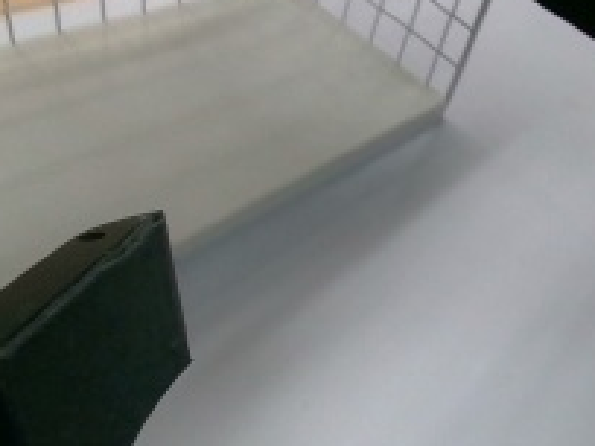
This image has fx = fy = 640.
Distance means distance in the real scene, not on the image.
The Euclidean distance from the spot at pixel 555,255 to the spot at pixel 272,243 measures 16.0 cm.
The z-distance from the camera to the spot at pixel 555,255 is 34.2 cm.
The distance between the lens and the spot at pixel 485,217 is 35.4 cm.
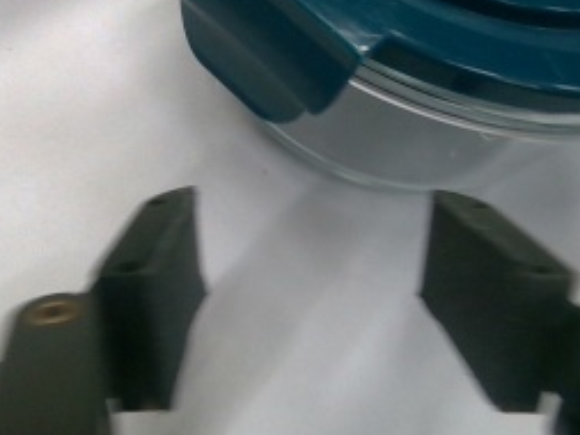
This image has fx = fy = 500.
The Euclidean distance from the spot at pixel 113,60 to the spot at pixel 269,58 measures 8.1 cm.
The z-distance from the camera to the spot at pixel 79,10 is 16.6 cm.
The distance between the lens and the spot at pixel 482,330 is 8.5 cm.
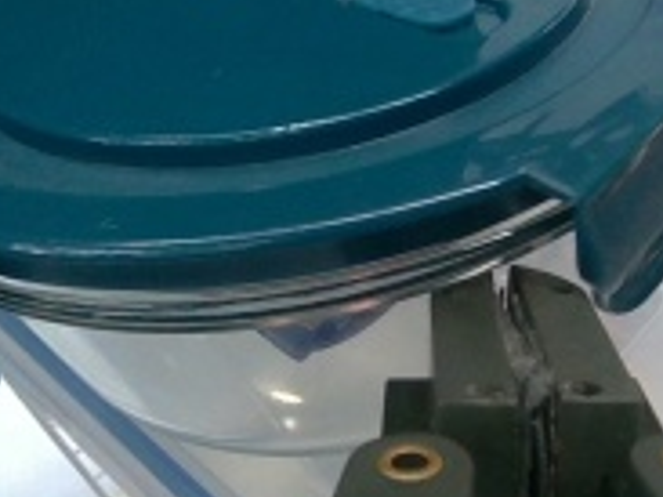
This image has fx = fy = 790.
The Euclidean distance from the spot at pixel 472,339 to the spot at pixel 422,74 measures 4.2 cm.
The z-distance from the camera to the spot at pixel 472,339 is 8.7 cm.
The distance between the lens and the spot at pixel 574,393 is 7.9 cm.
